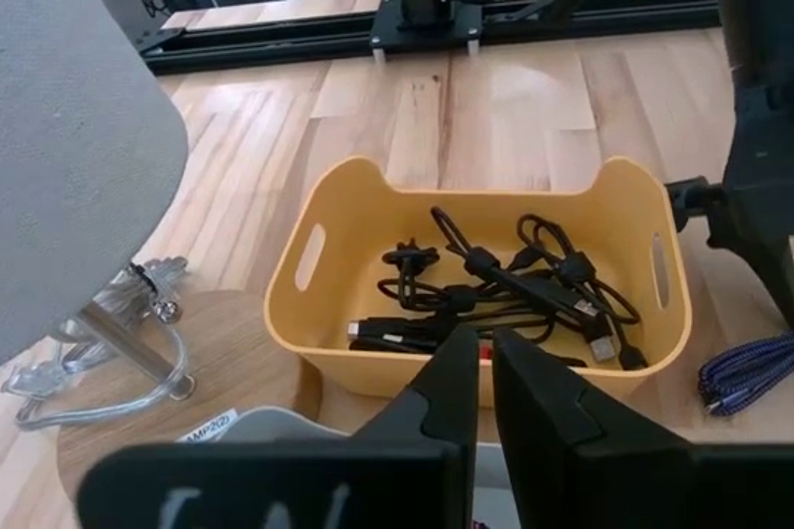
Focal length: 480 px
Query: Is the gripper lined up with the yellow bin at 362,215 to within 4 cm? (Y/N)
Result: N.
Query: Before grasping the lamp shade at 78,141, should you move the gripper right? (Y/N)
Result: N.
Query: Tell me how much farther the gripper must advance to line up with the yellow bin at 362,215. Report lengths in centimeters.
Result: 22.2 cm.
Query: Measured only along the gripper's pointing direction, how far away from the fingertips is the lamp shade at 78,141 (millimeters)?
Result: 28 mm.
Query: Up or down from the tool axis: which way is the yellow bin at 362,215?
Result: Down.
